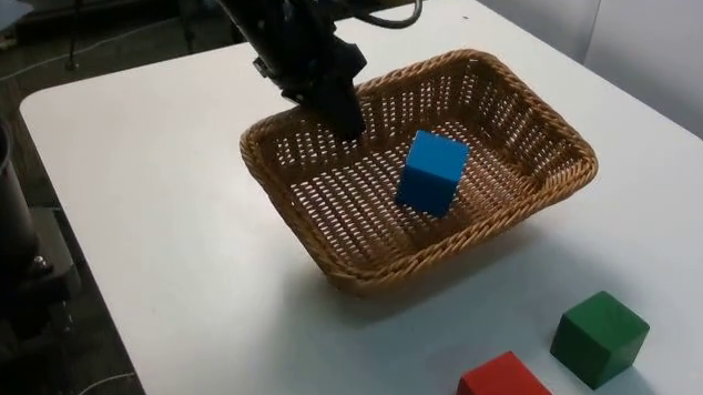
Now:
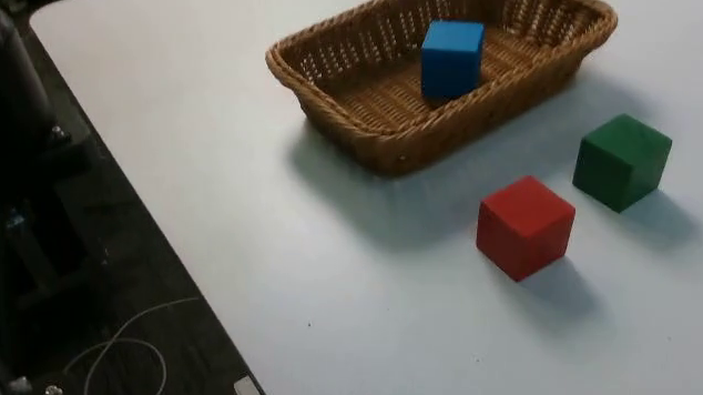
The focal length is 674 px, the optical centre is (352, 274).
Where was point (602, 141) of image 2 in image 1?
[582, 321]
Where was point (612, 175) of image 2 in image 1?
[590, 356]
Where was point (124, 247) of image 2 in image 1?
[89, 309]
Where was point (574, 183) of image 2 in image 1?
[552, 352]
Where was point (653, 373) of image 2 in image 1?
out of view
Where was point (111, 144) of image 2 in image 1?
[91, 259]
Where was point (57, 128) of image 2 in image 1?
[39, 257]
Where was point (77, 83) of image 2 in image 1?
[62, 185]
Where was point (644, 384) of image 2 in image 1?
out of view
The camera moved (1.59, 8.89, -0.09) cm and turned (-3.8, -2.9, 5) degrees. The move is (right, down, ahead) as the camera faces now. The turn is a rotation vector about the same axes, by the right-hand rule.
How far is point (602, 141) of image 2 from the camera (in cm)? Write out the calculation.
In image 1: (582, 321)
Lens distortion: small
Without the rotation = (582, 321) rotated by (3.8, 2.9, -5) degrees = (622, 255)
Disparity in y = 255 - 141 = 114 px
Pixels from centre = 255 - 274 = -19 px
Depth = (focal length * move down - pixels from centre * move ahead) / disparity = (674 * 8.89 - (-19) * (-0.09)) / 114 = (5991.86 - 1.71) / 114 = 5990.15 / 114 = 52.5 cm
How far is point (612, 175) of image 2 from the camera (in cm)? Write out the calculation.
In image 1: (590, 356)
Lens distortion: small
Without the rotation = (590, 356) rotated by (3.8, 2.9, -5) degrees = (632, 289)
Disparity in y = 289 - 175 = 114 px
Pixels from centre = 289 - 274 = 15 px
Depth = (focal length * move down - pixels from centre * move ahead) / disparity = (674 * 8.89 - 15 * (-0.09)) / 114 = (5991.86 - (-1.35)) / 114 = 5993.21 / 114 = 52.6 cm
